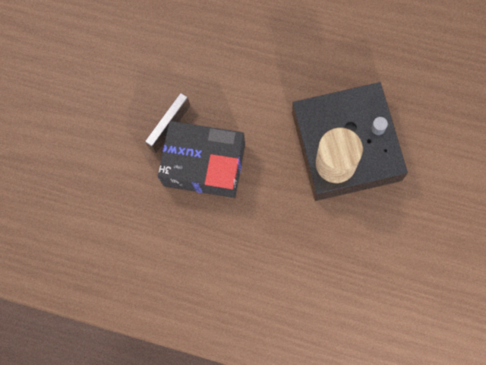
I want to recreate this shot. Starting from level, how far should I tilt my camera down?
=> 75°
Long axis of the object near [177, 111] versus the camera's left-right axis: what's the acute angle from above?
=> 56°
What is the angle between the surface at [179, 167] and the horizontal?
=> 0°
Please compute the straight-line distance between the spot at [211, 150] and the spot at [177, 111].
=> 72 mm
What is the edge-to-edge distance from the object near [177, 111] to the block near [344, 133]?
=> 125 mm
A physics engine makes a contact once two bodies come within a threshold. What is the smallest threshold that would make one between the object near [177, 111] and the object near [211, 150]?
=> 5 mm
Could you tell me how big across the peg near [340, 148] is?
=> 46 mm
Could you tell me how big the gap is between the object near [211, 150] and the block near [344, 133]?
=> 64 mm
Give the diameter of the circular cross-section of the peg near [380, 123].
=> 16 mm
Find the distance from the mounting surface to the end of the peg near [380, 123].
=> 17 mm
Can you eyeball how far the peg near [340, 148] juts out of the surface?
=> 56 mm
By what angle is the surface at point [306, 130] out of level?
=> 0°
